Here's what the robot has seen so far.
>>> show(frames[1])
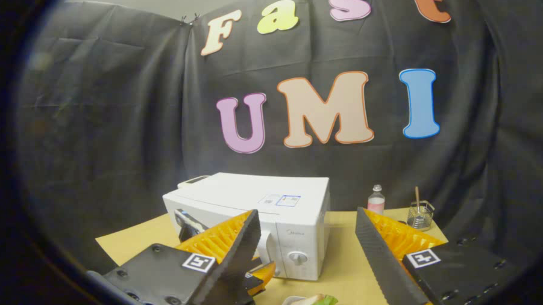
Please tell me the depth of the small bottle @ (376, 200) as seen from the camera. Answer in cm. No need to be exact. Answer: 56 cm, roughly.
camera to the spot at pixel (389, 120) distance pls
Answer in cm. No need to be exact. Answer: The spot at pixel (389, 120) sits about 60 cm away.
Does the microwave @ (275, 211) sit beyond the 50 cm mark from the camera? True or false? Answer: False.
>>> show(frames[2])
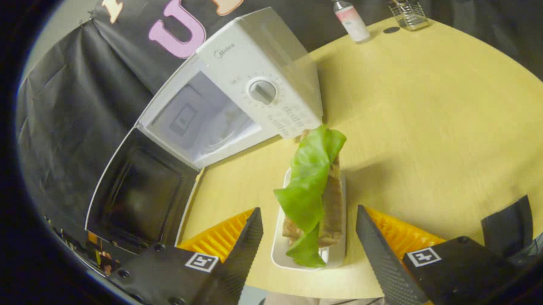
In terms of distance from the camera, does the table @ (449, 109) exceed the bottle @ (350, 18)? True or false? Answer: False.
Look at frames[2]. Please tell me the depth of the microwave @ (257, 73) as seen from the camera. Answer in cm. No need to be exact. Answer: 25 cm.
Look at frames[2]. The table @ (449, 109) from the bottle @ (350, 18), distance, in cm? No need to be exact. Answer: Somewhere around 39 cm.
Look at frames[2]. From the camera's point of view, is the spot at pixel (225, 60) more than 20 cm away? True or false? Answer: True.
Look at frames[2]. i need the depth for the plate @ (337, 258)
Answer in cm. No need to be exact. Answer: 16 cm or so.
